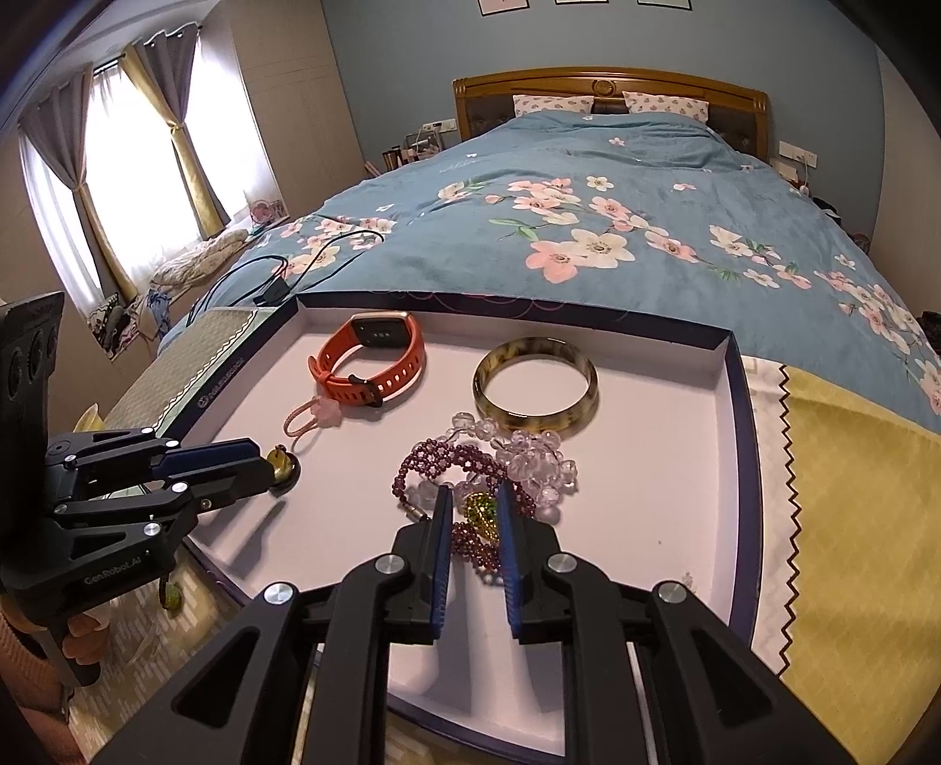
Q1. Does the orange smartwatch measure under 1.5 inches across? (Y/N)
A1. N

Q2. The small round yellow charm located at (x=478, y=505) is the goal: which vertical direction on screen gets the orange smartwatch there?
A2. down

Q3. Does sliding the orange smartwatch across to the small round yellow charm bring it closer to the camera or take it farther from the camera?
A3. closer

